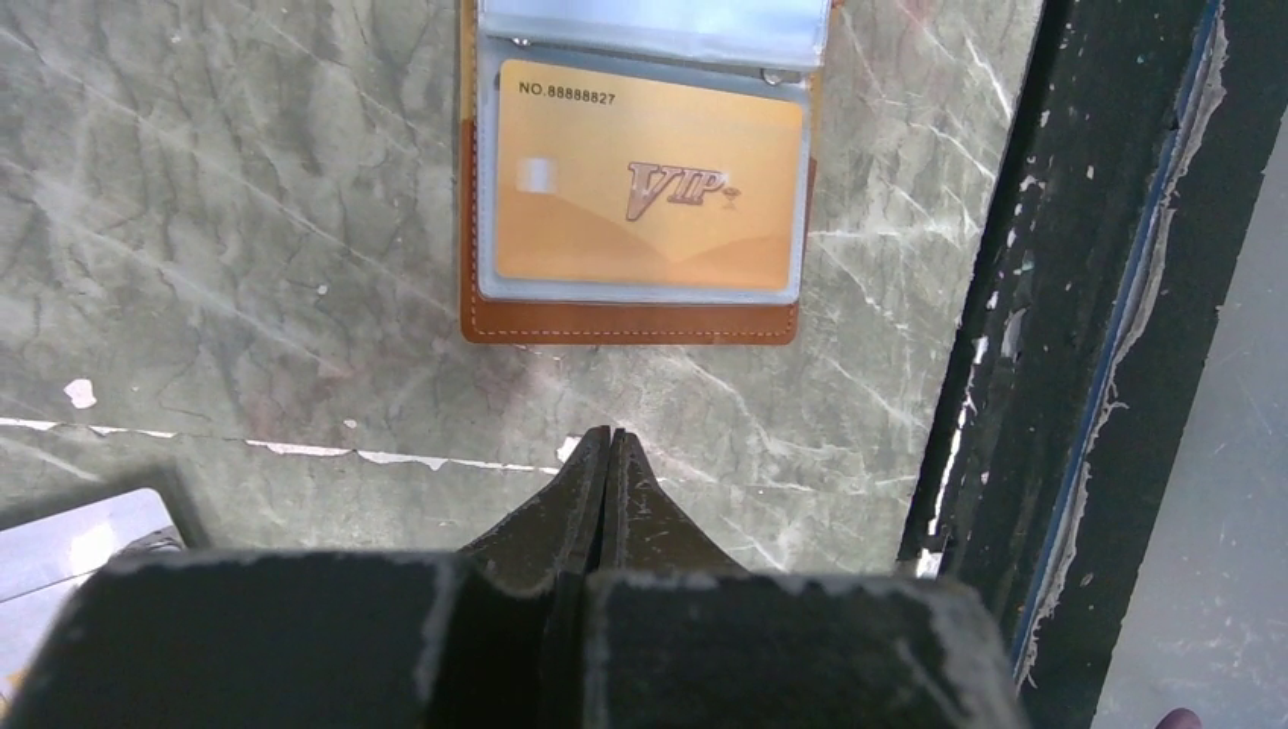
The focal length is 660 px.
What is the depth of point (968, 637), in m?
0.031
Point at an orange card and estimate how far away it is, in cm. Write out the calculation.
Location: (646, 166)
Edge pixels: (497, 168), (798, 182)
Apparent size = √((798 − 497)² + (182 − 168)²) = 301 px
True size ≈ 8.5 cm
Distance from the camera = focal length × true size ÷ apparent size = 660 × 8.5 ÷ 301 = 18.6 cm
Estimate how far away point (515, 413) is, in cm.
19.1
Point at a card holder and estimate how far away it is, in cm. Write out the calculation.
Location: (552, 292)
Edge pixels: (459, 172), (811, 179)
Apparent size = √((811 − 459)² + (179 − 172)²) = 352 px
True size ≈ 10.0 cm
Distance from the camera = focal length × true size ÷ apparent size = 660 × 10.0 ÷ 352 = 18.8 cm
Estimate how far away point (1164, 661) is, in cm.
30.2
